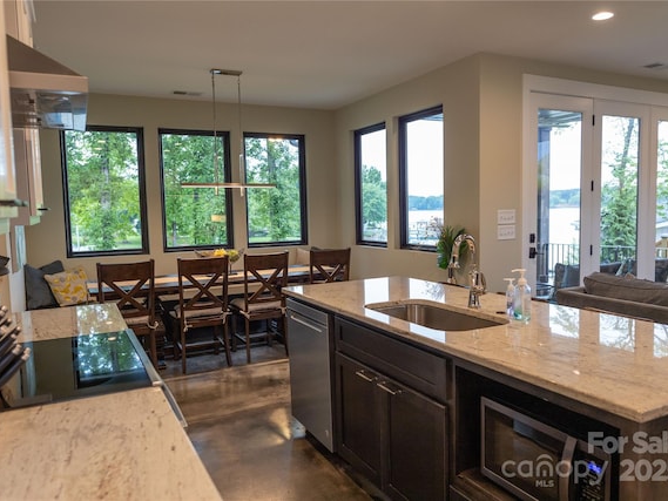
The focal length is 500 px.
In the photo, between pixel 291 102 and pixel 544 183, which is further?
pixel 291 102

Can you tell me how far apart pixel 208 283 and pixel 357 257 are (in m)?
2.57

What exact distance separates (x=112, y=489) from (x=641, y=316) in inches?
106

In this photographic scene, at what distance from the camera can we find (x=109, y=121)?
18.4 ft

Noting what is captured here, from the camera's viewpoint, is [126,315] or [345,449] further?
[126,315]

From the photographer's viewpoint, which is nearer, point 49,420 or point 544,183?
point 49,420

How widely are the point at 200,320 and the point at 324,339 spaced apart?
6.74 feet

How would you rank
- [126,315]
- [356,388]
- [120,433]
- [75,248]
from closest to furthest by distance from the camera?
[120,433], [356,388], [126,315], [75,248]

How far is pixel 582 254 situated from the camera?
5.11 m

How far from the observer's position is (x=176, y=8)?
323 cm

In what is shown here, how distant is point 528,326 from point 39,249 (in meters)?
5.23

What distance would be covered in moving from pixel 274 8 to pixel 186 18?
0.63m

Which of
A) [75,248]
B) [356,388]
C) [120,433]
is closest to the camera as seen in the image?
[120,433]

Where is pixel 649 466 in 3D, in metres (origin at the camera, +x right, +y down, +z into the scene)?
(0.78, 0.54, 1.24)

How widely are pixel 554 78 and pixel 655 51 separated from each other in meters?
0.83

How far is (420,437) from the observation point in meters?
1.94

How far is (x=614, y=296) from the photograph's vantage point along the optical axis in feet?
9.66

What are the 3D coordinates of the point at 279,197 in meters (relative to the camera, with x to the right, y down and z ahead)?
(-0.72, -0.70, 6.63)

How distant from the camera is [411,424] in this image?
6.52ft

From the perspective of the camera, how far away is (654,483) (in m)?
1.26

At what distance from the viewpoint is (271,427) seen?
324 cm

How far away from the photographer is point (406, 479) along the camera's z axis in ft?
6.73

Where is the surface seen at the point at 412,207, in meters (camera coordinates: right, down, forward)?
(0.88, -0.49, 5.58)
